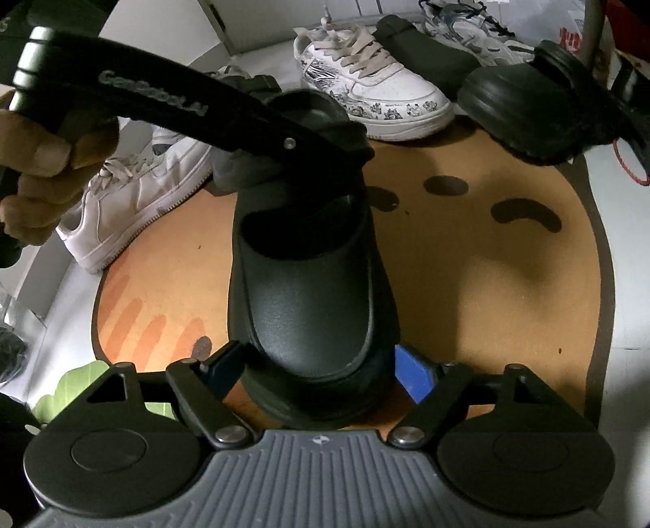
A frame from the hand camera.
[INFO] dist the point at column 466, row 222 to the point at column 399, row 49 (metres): 0.261
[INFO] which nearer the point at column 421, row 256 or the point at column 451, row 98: point at column 421, row 256
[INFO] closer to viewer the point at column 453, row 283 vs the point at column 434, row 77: point at column 453, row 283
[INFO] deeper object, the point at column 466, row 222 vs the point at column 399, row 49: point at column 399, row 49
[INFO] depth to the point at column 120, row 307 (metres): 0.310
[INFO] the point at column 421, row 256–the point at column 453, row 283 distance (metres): 0.034
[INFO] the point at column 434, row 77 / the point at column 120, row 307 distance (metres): 0.472
